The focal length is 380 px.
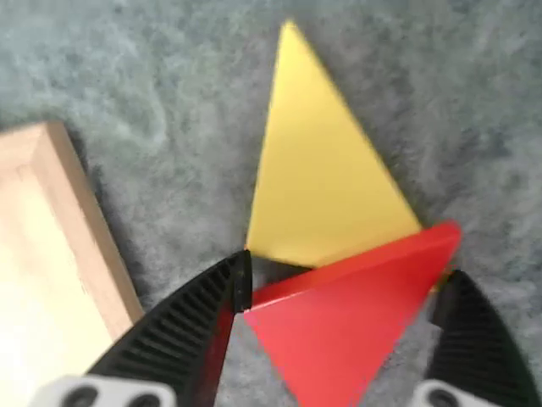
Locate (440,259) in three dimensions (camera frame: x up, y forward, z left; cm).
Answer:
(-1.7, 12.0, -5.1)

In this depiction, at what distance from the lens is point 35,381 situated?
15.7cm

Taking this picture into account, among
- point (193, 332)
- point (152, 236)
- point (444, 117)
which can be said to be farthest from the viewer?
point (152, 236)

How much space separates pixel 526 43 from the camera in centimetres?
10.7

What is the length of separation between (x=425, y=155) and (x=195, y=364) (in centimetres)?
8.7

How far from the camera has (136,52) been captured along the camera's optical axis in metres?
0.119

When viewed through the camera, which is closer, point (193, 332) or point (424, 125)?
point (193, 332)

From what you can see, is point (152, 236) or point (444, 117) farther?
point (152, 236)

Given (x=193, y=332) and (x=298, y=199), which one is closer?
(x=193, y=332)

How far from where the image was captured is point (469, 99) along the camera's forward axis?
11.2 centimetres

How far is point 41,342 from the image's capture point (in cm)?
15.1

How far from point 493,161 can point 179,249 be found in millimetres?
105

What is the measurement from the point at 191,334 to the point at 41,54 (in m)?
0.097

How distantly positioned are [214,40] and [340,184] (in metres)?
0.058

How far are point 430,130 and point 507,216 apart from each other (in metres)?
0.037

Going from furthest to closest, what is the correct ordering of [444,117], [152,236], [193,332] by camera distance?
[152,236] > [444,117] > [193,332]

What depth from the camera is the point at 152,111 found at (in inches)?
4.90

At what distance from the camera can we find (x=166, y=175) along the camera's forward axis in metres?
0.130

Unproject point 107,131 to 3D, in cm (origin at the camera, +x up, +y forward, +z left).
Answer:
(2.4, 12.7, 5.7)

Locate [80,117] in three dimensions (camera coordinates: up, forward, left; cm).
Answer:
(2.8, 12.6, 6.5)

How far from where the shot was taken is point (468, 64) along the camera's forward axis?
0.109 m

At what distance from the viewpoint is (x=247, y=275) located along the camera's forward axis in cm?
12.1

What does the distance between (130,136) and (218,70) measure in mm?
37
